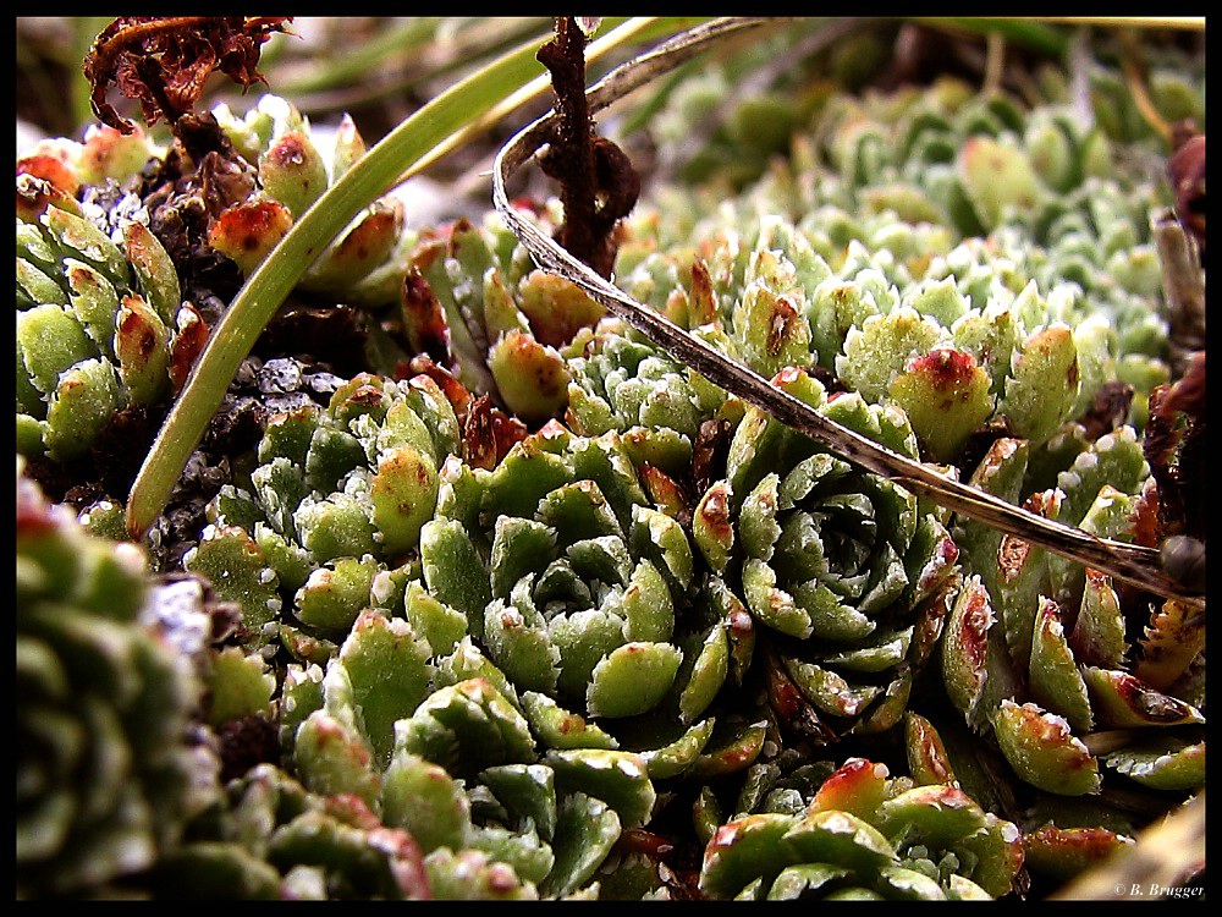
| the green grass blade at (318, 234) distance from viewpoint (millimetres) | 90 |
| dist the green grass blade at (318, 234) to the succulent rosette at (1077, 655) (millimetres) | 45 |
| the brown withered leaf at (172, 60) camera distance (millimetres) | 93 |
